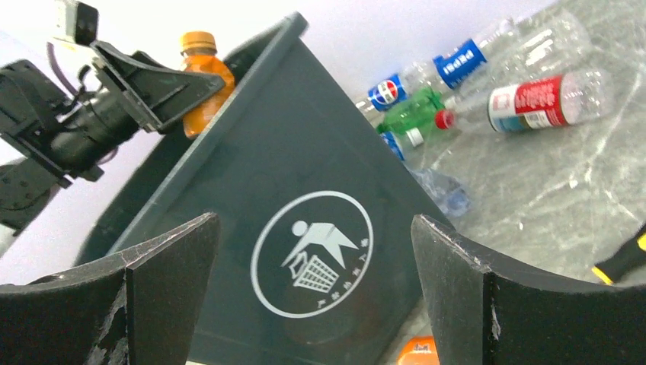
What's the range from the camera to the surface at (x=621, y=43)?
about 44.1 cm
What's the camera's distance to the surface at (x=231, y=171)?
about 25.1 cm
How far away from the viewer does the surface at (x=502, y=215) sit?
about 42.0 cm
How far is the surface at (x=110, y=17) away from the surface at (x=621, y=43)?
about 98.6 cm
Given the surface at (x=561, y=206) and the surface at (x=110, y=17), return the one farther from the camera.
the surface at (x=110, y=17)
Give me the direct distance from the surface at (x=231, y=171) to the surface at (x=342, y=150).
about 10.6 cm
